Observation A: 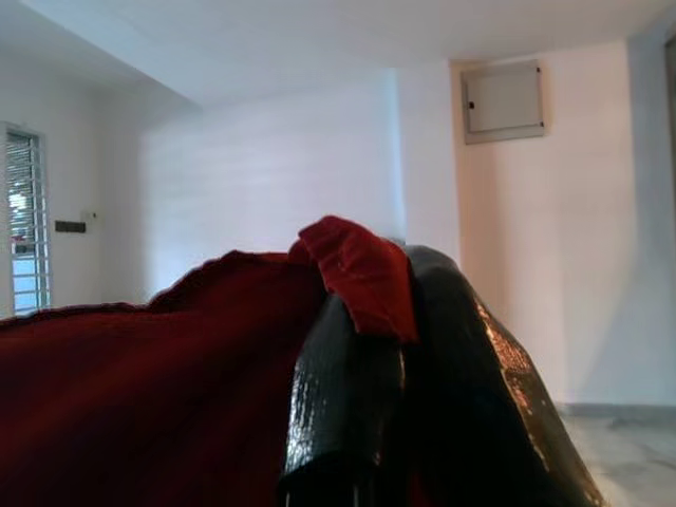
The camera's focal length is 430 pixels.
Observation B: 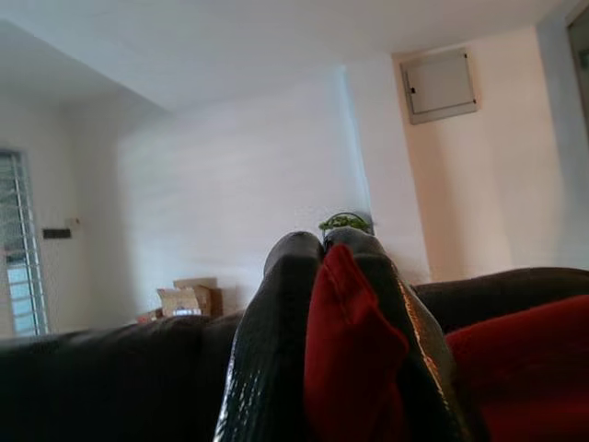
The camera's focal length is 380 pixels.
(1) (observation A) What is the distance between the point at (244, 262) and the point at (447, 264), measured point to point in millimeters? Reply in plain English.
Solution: Estimated: 61 mm.
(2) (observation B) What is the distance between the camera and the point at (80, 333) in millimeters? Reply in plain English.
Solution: About 775 mm.
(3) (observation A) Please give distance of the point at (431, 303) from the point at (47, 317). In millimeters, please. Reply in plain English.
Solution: 110 mm
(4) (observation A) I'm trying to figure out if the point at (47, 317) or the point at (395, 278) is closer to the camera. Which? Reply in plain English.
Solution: The nearer one is the point at (395, 278).
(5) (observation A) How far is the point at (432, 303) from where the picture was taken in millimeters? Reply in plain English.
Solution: 68 mm from the camera.
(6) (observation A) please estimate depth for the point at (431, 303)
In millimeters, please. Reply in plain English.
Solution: The depth is 68 mm.
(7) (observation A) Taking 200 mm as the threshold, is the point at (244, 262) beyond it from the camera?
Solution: Nope
